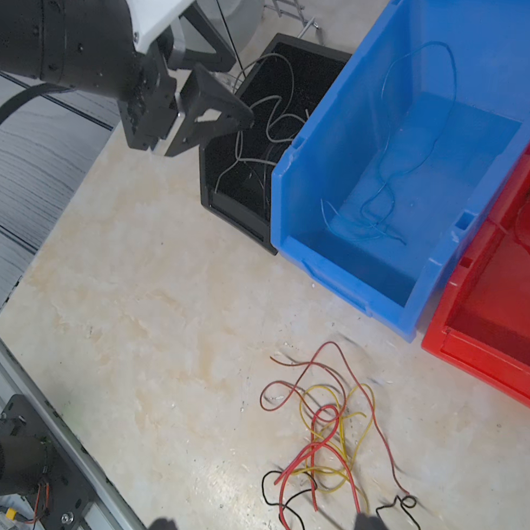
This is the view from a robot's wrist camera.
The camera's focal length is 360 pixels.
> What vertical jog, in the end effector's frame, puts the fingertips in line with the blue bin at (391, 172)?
Go 4.4cm up.
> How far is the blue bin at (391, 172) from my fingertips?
36.2cm away.
